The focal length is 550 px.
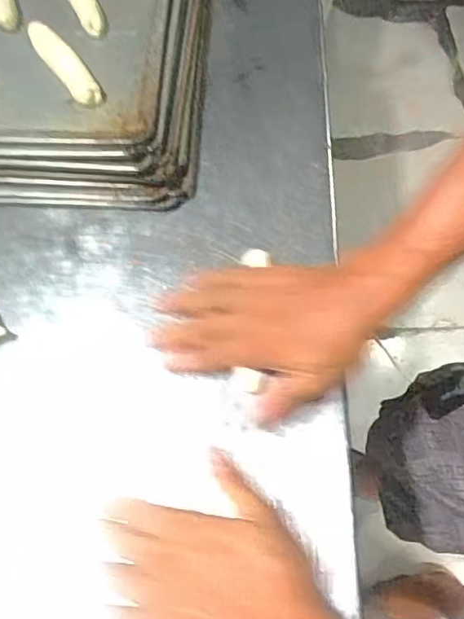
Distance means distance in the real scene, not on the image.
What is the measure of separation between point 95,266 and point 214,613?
0.906 feet

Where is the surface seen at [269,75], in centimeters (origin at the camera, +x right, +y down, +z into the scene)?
(3.7, -23.1, 53.9)

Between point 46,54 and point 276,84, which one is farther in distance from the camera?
point 276,84

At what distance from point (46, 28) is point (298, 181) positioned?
0.25 m

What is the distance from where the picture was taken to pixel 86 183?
1.510ft

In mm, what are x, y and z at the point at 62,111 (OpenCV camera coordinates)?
(-138, -161, 443)

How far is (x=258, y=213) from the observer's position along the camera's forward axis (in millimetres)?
485

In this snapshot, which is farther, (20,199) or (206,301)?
(20,199)

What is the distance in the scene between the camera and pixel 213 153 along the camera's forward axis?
500 mm

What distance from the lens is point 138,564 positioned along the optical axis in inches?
13.50

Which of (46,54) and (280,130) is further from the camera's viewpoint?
(280,130)

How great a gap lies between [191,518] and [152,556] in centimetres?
3.3

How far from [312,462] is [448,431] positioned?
0.19 metres

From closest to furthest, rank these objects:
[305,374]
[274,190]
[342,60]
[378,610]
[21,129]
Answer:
[305,374], [21,129], [274,190], [378,610], [342,60]

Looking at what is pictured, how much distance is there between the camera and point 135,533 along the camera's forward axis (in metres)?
0.35

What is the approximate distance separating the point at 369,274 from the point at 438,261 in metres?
0.05

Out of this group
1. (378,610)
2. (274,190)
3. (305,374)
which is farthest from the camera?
(378,610)

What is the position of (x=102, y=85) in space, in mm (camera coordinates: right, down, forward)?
(-108, -186, 453)

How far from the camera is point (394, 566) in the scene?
3.481ft

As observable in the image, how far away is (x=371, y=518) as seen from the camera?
3.529ft

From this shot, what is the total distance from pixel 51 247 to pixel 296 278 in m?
0.21

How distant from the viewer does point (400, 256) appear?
378 mm

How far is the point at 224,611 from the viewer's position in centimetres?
30.9
